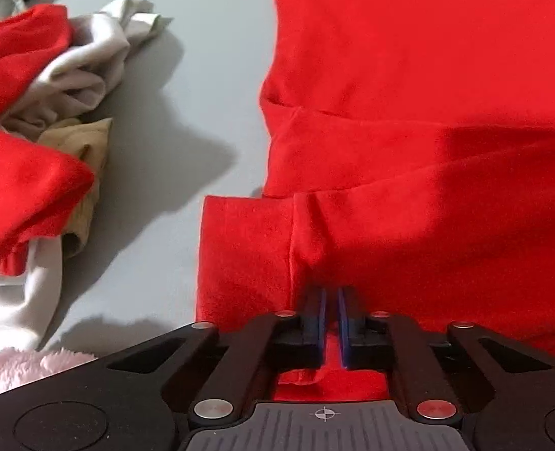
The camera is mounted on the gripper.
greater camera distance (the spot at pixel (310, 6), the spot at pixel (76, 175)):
spot at pixel (310, 6)
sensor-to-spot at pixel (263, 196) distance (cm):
18.3
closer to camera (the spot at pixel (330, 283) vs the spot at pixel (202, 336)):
spot at pixel (202, 336)
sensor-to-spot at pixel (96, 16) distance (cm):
25.9
